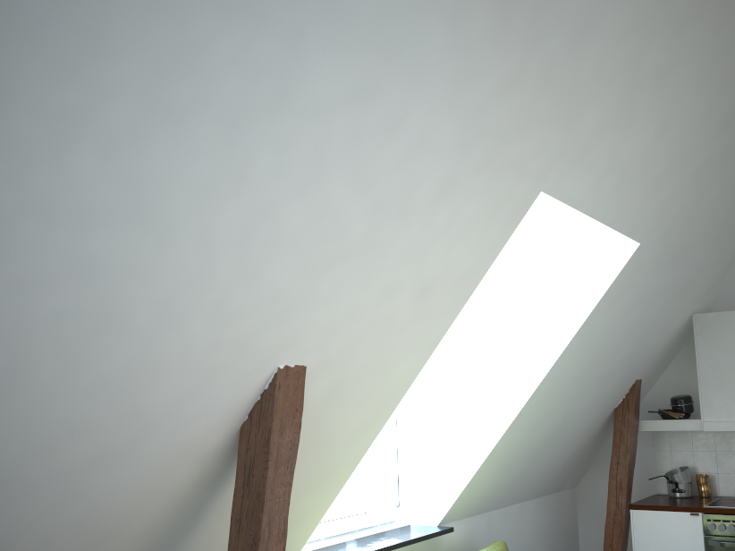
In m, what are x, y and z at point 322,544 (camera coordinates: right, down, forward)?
(-0.25, 1.49, 4.36)

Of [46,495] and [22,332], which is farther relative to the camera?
[46,495]

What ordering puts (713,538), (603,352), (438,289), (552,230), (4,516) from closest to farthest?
(4,516)
(438,289)
(552,230)
(603,352)
(713,538)

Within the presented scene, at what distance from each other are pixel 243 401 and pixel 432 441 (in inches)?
101

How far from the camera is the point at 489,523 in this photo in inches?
220

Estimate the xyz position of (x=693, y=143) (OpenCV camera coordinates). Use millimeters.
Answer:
(1704, -689, 4125)

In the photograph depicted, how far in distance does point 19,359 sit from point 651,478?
5.88m

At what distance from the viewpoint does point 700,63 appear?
3621mm

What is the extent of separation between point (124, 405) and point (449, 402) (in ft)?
9.85

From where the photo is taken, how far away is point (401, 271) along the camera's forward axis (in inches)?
116

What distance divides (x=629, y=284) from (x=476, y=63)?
2654 mm

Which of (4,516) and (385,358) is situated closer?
(4,516)

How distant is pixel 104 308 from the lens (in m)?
2.08

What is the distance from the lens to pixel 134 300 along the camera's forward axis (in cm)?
213

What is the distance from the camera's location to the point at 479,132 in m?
2.76

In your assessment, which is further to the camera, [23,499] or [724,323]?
[724,323]

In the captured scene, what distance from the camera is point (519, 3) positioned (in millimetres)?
2490

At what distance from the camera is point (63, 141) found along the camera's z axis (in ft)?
5.67

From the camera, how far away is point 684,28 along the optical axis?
3316 millimetres

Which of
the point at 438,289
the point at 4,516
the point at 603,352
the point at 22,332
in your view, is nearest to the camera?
the point at 22,332

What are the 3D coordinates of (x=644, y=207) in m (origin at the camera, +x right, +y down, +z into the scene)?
(1.47, -0.36, 4.19)

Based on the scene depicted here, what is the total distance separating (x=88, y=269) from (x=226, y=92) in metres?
0.55

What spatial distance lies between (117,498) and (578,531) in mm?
5322
